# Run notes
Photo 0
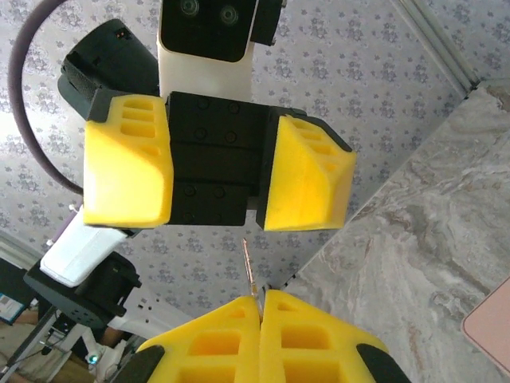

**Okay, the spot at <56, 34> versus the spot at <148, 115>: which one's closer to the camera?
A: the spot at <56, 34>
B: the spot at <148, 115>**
B

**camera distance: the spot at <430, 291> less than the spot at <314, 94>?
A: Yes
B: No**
A

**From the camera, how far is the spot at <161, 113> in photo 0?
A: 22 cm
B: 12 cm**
B

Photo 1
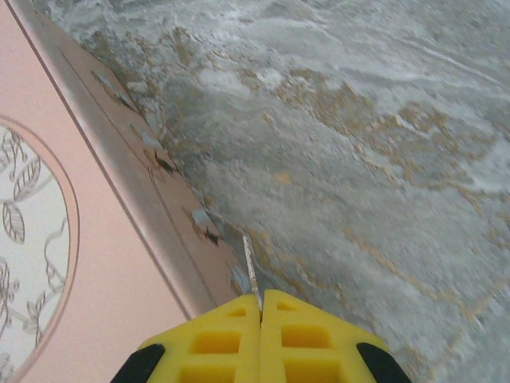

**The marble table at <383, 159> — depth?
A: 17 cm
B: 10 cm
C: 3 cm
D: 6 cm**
A

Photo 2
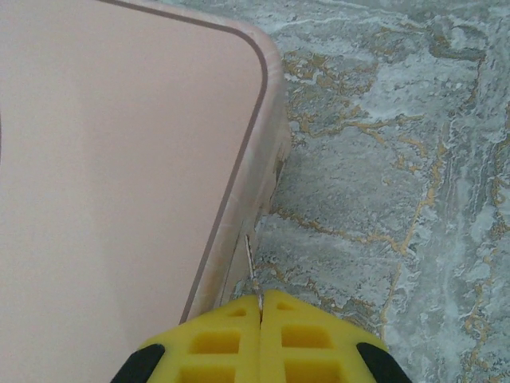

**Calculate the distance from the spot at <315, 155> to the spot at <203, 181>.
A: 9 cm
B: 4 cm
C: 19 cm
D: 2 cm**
A

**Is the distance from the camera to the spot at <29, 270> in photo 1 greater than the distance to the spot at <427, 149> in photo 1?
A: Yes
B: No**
B

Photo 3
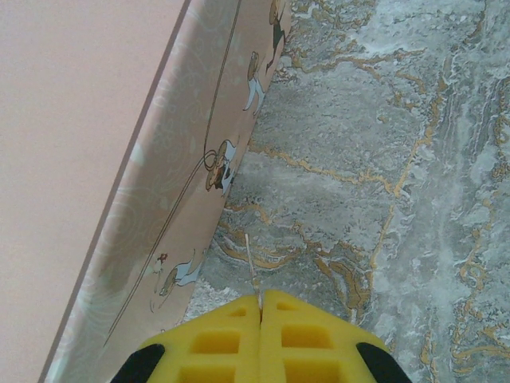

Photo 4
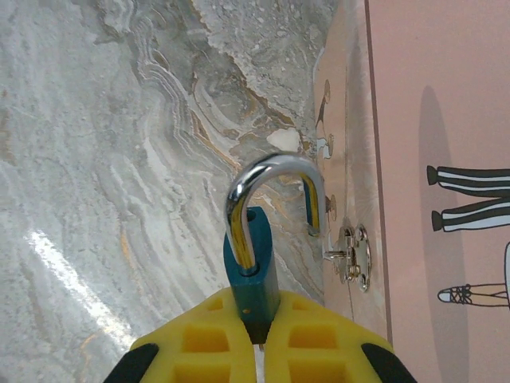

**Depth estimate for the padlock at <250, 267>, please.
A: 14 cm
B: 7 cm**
B

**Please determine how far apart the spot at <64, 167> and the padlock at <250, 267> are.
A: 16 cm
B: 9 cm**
A

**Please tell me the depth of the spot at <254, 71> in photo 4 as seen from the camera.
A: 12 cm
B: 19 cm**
B

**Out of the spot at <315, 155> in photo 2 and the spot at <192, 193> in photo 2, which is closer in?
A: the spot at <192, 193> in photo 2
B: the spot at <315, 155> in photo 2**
A

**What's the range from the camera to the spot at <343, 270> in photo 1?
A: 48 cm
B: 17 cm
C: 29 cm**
B

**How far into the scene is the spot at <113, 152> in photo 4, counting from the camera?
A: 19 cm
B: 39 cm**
A

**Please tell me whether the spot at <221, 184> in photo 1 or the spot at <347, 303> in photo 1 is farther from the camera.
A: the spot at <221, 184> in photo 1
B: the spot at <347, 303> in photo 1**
A

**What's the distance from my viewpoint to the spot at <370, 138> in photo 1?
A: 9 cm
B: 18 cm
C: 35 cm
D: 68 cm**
B

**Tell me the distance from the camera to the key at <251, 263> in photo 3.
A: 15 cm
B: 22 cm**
A

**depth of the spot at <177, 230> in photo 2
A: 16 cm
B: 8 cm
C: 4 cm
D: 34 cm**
B

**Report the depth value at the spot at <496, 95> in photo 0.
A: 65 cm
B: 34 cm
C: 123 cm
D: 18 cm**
A

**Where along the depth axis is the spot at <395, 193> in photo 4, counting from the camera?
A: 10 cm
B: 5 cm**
A

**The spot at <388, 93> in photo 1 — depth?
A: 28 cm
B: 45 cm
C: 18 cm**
C

